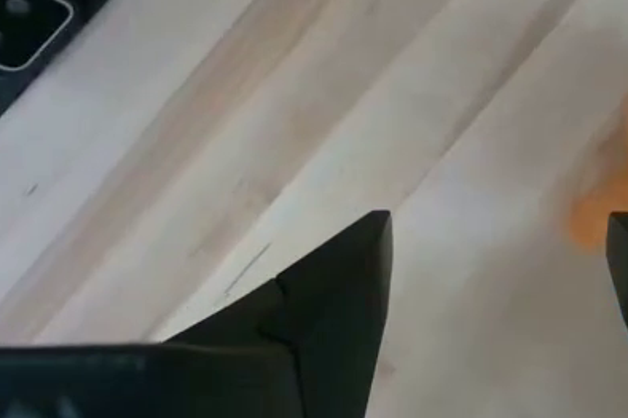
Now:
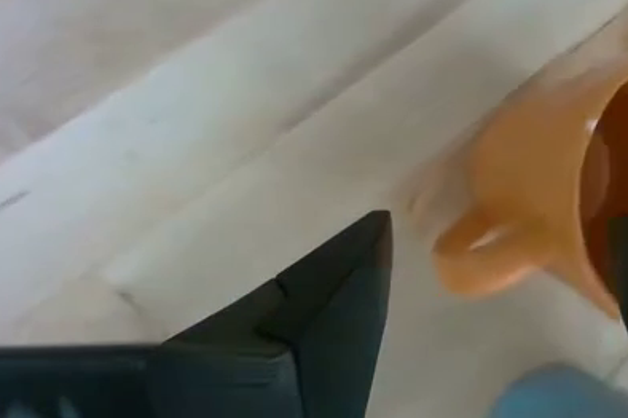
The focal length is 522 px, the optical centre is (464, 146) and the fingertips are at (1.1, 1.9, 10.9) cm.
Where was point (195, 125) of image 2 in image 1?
[371, 166]
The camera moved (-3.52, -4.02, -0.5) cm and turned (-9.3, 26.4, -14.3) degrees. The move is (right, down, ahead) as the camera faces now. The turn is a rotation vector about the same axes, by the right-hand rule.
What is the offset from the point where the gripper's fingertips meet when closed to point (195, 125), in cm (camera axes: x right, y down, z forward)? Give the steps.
In image 1: (371, 166)
Lens distortion: small
With the camera's turn undone = (371, 166) rotated by (9.3, -26.4, 14.3) degrees = (86, 10)
Parallax in y = 10 - 125 = -115 px
Pixels from centre = 10 - 146 = -136 px
Depth = (focal length * move down - pixels from centre * move ahead) / parallax = (522 * (-4.02) - (-136) * (-0.5)) / (-115) = (-2098.44 - 68) / (-115) = -2166.44 / (-115) = 18.8 cm
Right of the camera: about -9.8 cm
Down from the camera: about -0.8 cm
Offset = (right, down, depth) - fingertips = (-9.8, -0.8, 18.8) - (1.1, 1.9, 10.9) = (-10.9, -2.7, 7.9) cm
If I closed now, would that point be between the fingertips? no
